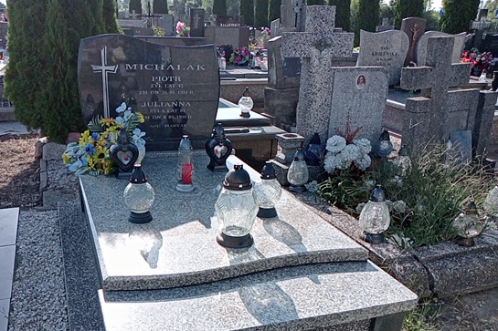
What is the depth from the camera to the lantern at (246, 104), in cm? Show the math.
Opposite edges: (249, 91), (240, 115)
Actual span across the line of sight: about 23.8 cm
Span in the image = sqrt((249 - 240)^2 + (115 - 91)^2) = 26 px
Focal length: about 470 px
Depth = focal length * actual span / span in the image = 470 * 23.8 / 26 = 430.2 cm
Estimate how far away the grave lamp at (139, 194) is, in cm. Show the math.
Opposite edges: (139, 164), (132, 223)
Actual span across the line of sight: about 25.5 cm
Span in the image = sqrt((139 - 132)^2 + (223 - 164)^2) = 59 px
Depth = focal length * actual span / span in the image = 470 * 25.5 / 59 = 203.1 cm
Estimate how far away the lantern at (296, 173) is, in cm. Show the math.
Opposite edges: (301, 148), (294, 191)
Actual span across the line of sight: about 25.3 cm
Span in the image = sqrt((301 - 294)^2 + (191 - 148)^2) = 44 px
Depth = focal length * actual span / span in the image = 470 * 25.3 / 44 = 270.2 cm
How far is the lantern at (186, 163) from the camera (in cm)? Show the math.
Opposite edges: (185, 134), (185, 192)
Actual span across the line of sight: about 29.3 cm
Span in the image = 192 - 134 = 58 px
Depth = focal length * actual span / span in the image = 470 * 29.3 / 58 = 237.4 cm
